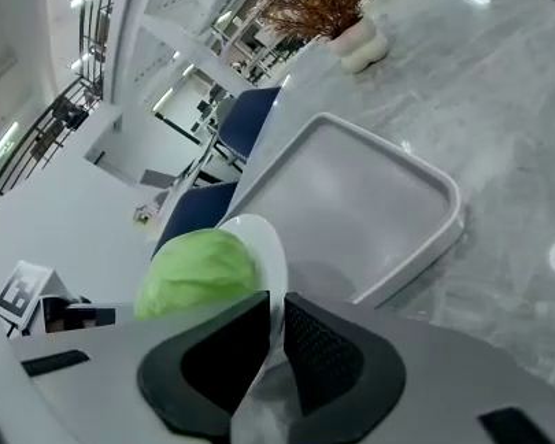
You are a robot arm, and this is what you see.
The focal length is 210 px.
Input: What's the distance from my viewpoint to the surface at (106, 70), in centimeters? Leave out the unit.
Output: 248.4
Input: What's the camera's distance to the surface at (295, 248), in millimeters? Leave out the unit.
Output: 236
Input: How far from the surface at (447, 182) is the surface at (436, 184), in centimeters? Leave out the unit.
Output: 1.3
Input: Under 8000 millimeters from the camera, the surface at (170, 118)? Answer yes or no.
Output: yes
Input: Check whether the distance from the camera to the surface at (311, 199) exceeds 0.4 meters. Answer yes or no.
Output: no
